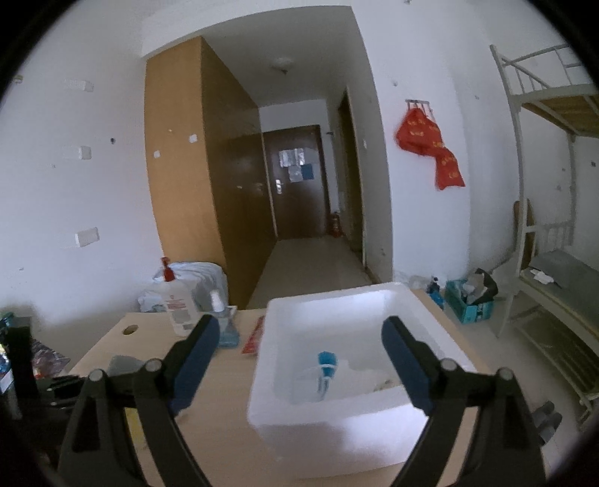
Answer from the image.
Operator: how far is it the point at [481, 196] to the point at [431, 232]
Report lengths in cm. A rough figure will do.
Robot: About 59cm
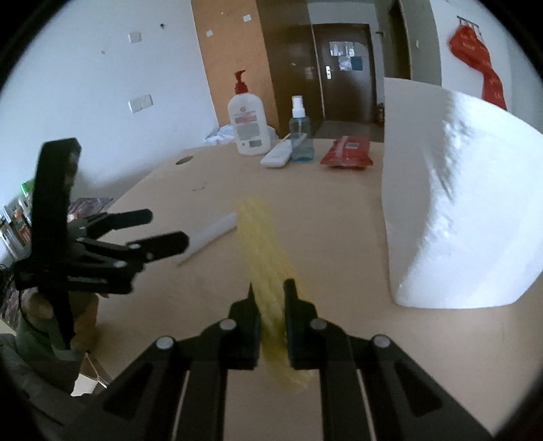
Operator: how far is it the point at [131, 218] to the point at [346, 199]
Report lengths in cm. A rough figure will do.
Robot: About 28cm
